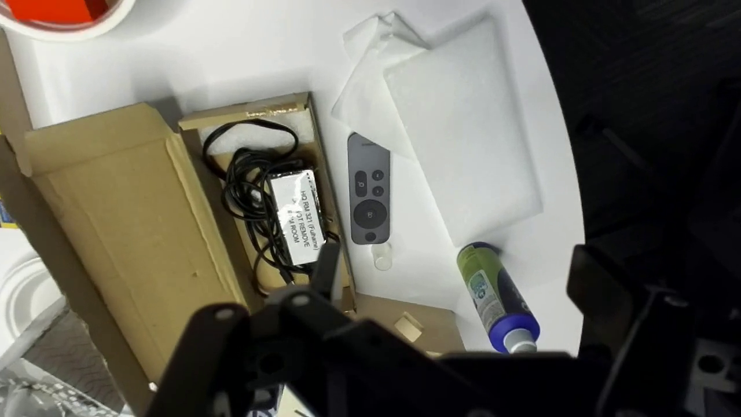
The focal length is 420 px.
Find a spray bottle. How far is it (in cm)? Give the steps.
Location: (491, 292)
Opposite edges: (476, 309), (517, 290)
Size in pixels = √((517 − 476)² + (309 − 290)²) = 45 px
Real size ≈ 4.8 cm
Distance = focal length × real size / size in pixels = 420 × 4.8 / 45 = 44.8 cm
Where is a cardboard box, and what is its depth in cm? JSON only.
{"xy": [132, 220], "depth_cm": 40.1}
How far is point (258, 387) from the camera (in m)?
0.11
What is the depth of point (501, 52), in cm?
42.4
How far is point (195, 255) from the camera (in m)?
0.44
